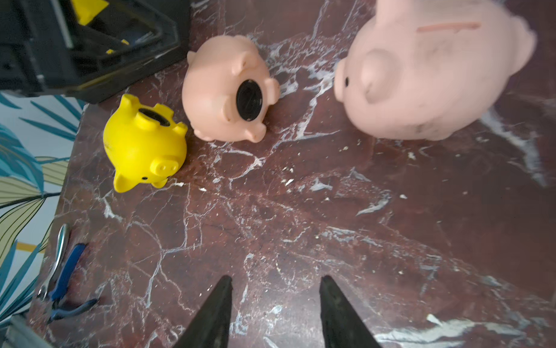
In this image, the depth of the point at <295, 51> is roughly 0.29 m.
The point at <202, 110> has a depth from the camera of 0.22 m.
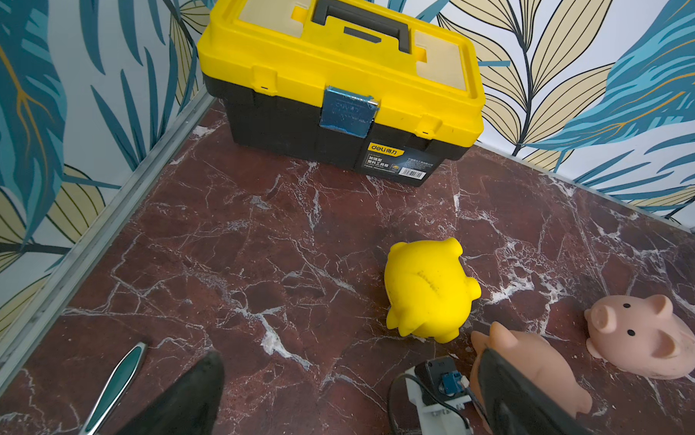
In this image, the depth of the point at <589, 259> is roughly 0.50 m.
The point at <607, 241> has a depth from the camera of 0.54 m.
